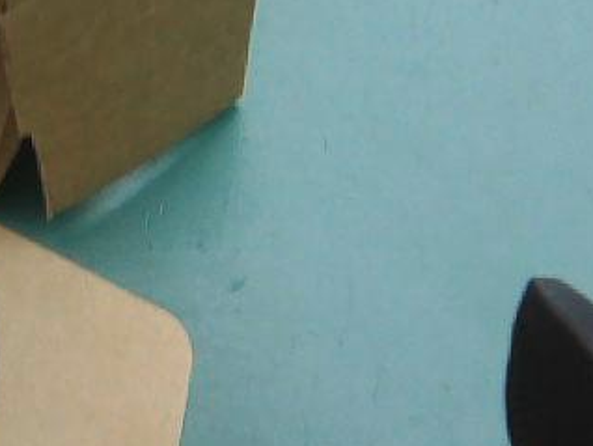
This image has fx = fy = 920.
**Question:** Say whether the lid panel at (x=77, y=383) is located less than 600 mm from the camera that shot this. Write 1 for yes and 0 for no.
**Answer:** 1

**Question:** Which is at less depth: point (x=308, y=196) or point (x=549, y=415)?
**Answer:** Should be point (x=549, y=415).

**Question:** Estimate depth: point (x=138, y=426).
**Answer:** Point (x=138, y=426) sits about 355 mm away.

**Question:** I want to know how far point (x=427, y=193) is from the camera.
**Answer:** 401 mm, roughly.

**Question:** So how far away from us is point (x=280, y=165) in this picture?
**Answer:** I'd estimate 397 mm.

